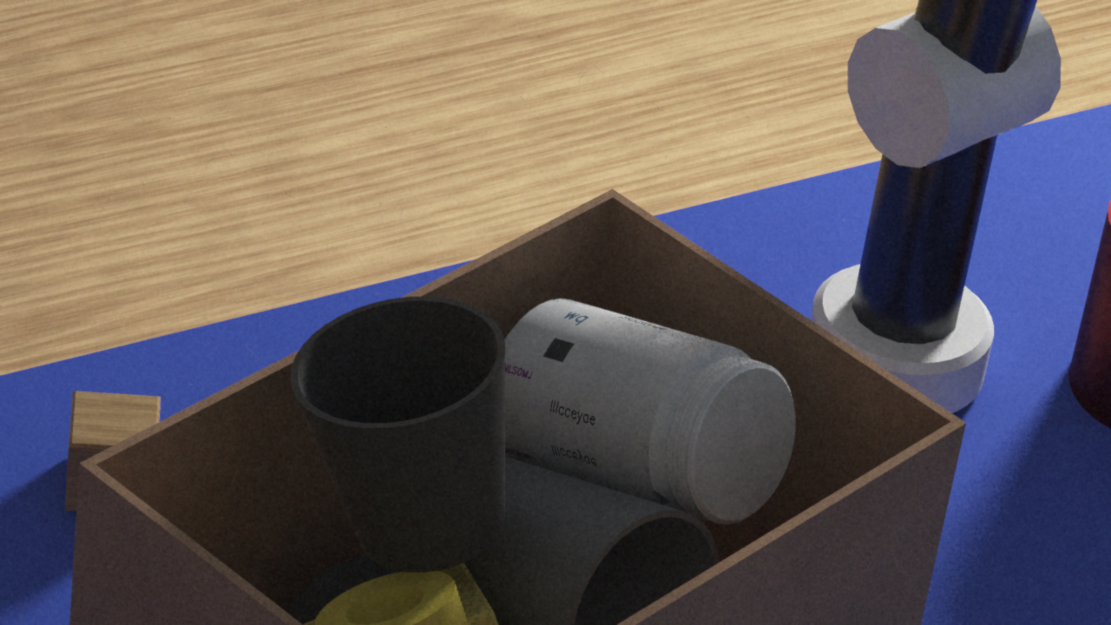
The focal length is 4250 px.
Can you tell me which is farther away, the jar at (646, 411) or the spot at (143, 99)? the spot at (143, 99)
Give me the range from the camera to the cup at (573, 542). 1.69 metres
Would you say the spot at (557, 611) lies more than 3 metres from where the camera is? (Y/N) N
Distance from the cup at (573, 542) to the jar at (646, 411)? 0.06 metres
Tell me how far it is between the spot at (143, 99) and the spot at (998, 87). 1.78 metres
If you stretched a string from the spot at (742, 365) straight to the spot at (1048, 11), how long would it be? 2.20 metres
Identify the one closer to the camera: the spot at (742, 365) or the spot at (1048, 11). the spot at (742, 365)
